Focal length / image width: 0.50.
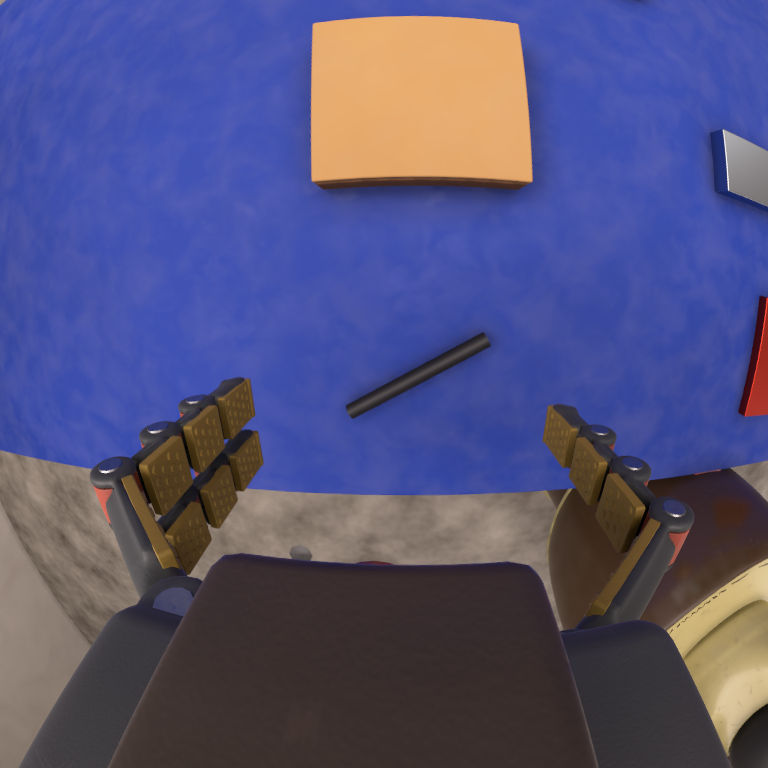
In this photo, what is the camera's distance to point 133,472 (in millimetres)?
89

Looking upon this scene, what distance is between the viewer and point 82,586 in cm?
188.5

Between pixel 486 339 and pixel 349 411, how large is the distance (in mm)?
146

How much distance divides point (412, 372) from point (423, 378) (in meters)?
0.012

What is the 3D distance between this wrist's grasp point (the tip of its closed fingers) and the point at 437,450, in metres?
0.237

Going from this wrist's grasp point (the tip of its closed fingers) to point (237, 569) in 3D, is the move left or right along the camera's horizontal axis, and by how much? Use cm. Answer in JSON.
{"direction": "left", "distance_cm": 2.0}

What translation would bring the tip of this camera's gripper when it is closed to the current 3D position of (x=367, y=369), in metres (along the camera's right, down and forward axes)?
(-0.023, -0.032, 0.201)

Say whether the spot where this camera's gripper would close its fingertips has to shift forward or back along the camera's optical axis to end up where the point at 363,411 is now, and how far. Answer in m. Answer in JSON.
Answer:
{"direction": "forward", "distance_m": 0.200}

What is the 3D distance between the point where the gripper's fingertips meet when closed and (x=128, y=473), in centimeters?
11.2

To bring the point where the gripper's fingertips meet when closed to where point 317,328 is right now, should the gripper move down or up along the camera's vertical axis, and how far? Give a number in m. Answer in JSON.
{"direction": "up", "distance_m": 0.071}

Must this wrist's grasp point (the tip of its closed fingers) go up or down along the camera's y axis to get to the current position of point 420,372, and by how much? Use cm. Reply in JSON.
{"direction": "up", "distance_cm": 2.8}

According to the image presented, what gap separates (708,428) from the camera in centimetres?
36.9

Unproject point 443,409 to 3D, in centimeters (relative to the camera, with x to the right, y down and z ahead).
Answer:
(5.9, 2.5, 37.8)

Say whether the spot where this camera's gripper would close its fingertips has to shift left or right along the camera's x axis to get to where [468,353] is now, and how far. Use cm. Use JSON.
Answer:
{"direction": "right", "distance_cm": 7.0}

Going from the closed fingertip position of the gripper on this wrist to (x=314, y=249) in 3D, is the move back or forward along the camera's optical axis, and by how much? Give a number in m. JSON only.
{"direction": "forward", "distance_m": 0.165}

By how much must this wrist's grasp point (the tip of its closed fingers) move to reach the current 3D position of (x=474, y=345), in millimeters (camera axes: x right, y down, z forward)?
(75, -53, 171)

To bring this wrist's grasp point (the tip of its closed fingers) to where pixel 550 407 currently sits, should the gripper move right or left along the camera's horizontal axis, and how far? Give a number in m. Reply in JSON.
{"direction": "right", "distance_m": 0.066}

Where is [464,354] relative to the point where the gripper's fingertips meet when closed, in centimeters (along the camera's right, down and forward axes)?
(6.6, -4.5, 17.4)

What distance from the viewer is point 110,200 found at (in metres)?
0.318
